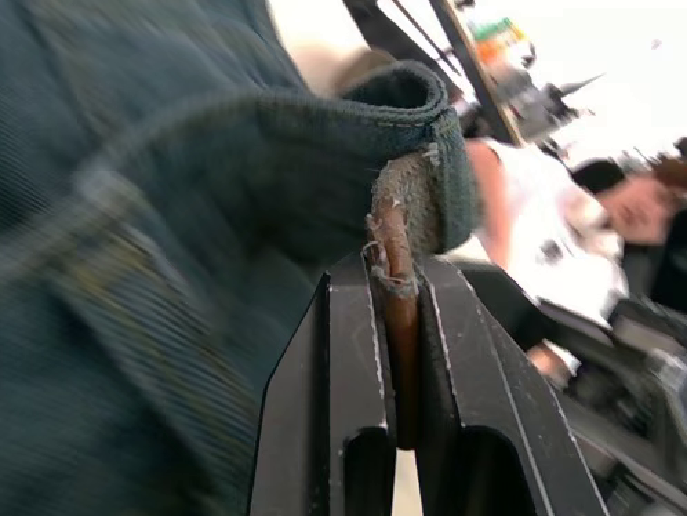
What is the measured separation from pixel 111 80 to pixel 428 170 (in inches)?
3.92

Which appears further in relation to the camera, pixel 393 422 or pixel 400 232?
pixel 400 232

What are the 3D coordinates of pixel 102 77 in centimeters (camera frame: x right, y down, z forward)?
(-6.7, -5.0, 14.7)

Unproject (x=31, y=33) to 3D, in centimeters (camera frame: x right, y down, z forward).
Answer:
(-7.9, -5.6, 13.2)

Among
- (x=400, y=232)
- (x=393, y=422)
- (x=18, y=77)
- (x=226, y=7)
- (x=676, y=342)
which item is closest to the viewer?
(x=393, y=422)

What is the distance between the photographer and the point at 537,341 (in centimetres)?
20.1

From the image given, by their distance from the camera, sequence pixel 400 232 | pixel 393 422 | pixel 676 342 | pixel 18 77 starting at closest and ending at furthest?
pixel 393 422
pixel 400 232
pixel 18 77
pixel 676 342

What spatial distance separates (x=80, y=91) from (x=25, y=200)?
43 millimetres

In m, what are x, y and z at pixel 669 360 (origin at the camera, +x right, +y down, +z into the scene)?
(0.093, 0.029, 0.156)

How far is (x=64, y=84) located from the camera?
134 mm

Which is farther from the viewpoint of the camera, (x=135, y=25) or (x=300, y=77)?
(x=300, y=77)

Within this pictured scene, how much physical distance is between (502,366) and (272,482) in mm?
31

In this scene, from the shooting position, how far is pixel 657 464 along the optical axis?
0.488 ft

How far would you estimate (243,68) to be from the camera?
0.778 feet

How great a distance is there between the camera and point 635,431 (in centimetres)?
16.1

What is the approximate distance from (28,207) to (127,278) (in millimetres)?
28

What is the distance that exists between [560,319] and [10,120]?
0.178 m

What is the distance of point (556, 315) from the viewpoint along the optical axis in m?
0.199

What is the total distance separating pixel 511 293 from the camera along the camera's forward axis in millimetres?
199

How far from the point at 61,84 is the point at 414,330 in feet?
0.368

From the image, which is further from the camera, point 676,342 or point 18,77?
point 676,342

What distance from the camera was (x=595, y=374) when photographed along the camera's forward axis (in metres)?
0.183

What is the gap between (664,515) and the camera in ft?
0.486
